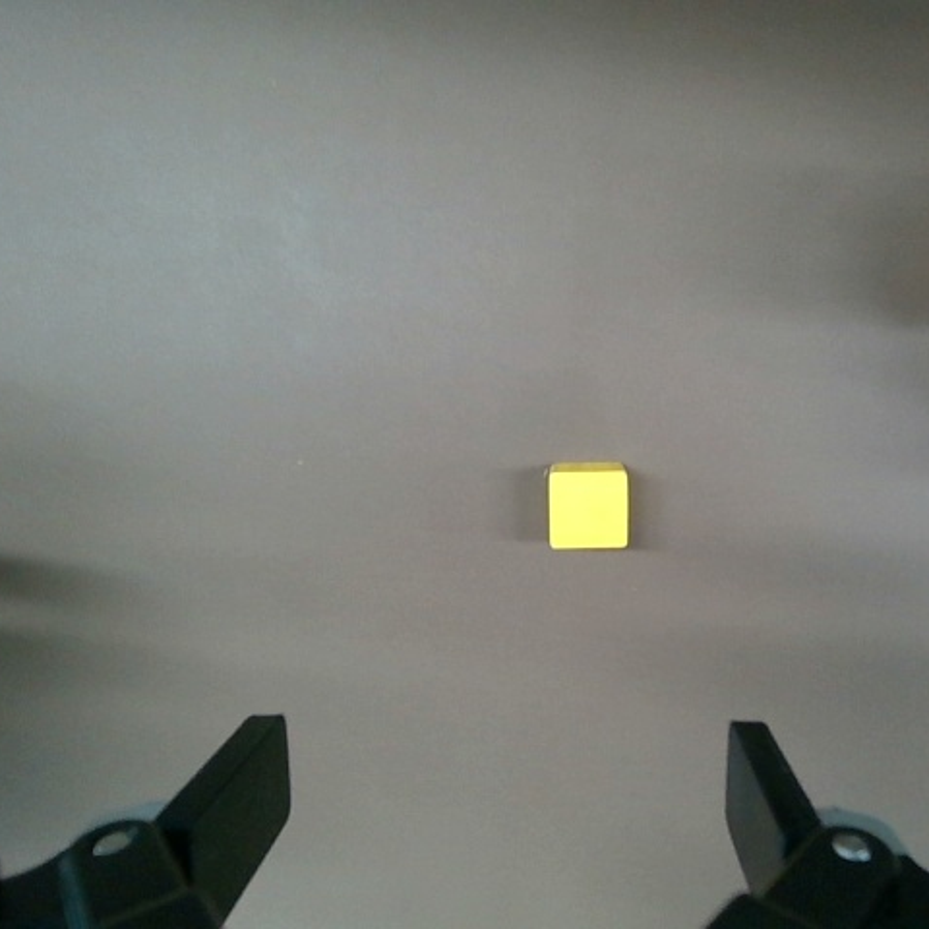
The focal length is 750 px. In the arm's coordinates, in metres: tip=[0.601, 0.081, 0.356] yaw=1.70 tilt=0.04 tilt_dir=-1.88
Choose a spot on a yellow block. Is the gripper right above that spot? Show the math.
Yellow block: pixel (587, 492)
Spot straight below the gripper: (561, 514)
Offset right in the picture ≈ 0.017 m
Offset up in the picture ≈ 0.013 m
Picture right, in the arm's axes = (cos(yaw), sin(yaw)) = (cos(1.70), sin(1.70)) = (-0.129, 0.992)
Picture up, in the arm's axes = (-sin(yaw), cos(yaw)) = (-0.992, -0.129)
Move = offset right × picture right + offset up × picture up = 0.017 × (-0.129, 0.992) + 0.013 × (-0.992, -0.129) = (-0.015, 0.015) m
New position = tip + move = (0.601, 0.081) + (-0.015, 0.015) = (0.586, 0.096) m
Length of the move = √((-0.015)² + 0.015²) = 0.021 m
Lined up (within 0.02 m)? 0.021 ≥ 0.02, so no
